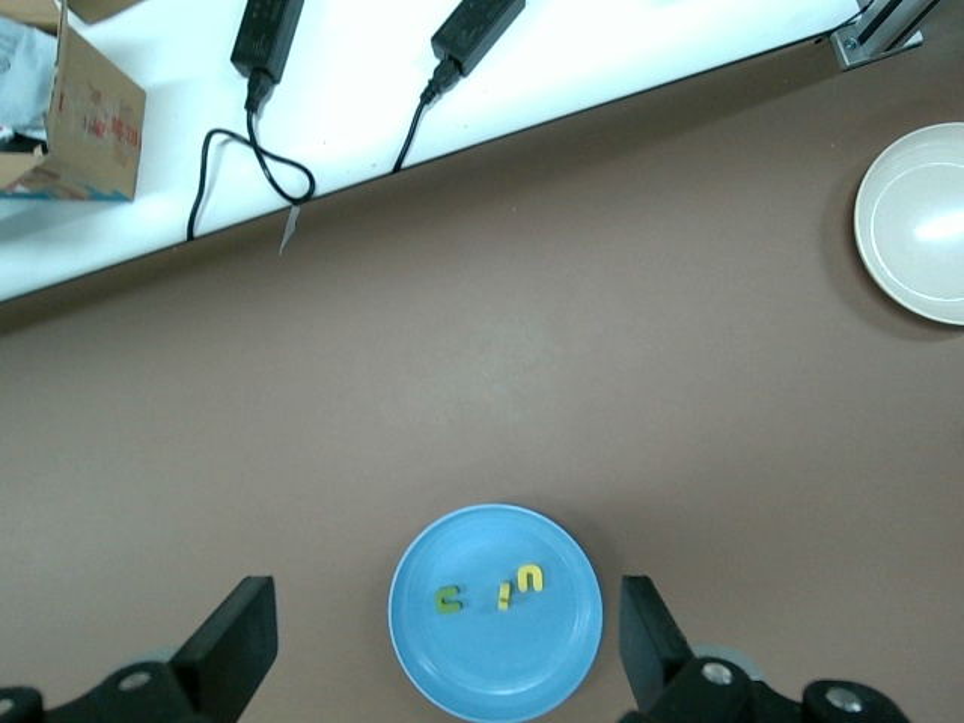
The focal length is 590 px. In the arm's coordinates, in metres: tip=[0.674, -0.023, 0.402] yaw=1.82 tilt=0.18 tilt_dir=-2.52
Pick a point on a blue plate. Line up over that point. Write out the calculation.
Blue plate: pixel (497, 671)
Where the gripper would land: (505, 462)
Error right in the picture ≈ -0.011 m
Error up in the picture ≈ -0.193 m
Picture right, in the arm's axes = (cos(yaw), sin(yaw)) = (cos(1.82), sin(1.82)) = (-0.247, 0.969)
Picture up, in the arm's axes = (-sin(yaw), cos(yaw)) = (-0.969, -0.247)
Move = error right · picture right + error up · picture up = -0.011 · (-0.247, 0.969) + (-0.193) · (-0.969, -0.247) = (0.190, 0.037) m
Target = tip + move = (0.674, -0.023) + (0.190, 0.037) = (0.864, 0.014) m
Length of the move = √(0.190² + 0.037²) = 0.194 m
Lined up to begin with (within 0.02 m)? 0.194 ≥ 0.02, so no
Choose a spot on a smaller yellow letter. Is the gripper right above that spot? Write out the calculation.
Smaller yellow letter: pixel (505, 600)
Where the gripper would land: (505, 462)
Error right in the picture ≈ -0.002 m
Error up in the picture ≈ -0.127 m
Picture right, in the arm's axes = (cos(yaw), sin(yaw)) = (cos(1.82), sin(1.82)) = (-0.247, 0.969)
Picture up, in the arm's axes = (-sin(yaw), cos(yaw)) = (-0.969, -0.247)
Move = error right · picture right + error up · picture up = -0.002 · (-0.247, 0.969) + (-0.127) · (-0.969, -0.247) = (0.124, 0.029) m
Target = tip + move = (0.674, -0.023) + (0.124, 0.029) = (0.798, 0.006) m
Length of the move = √(0.124² + 0.029²) = 0.127 m
Lined up (within 0.02 m)? 0.127 ≥ 0.02, so no
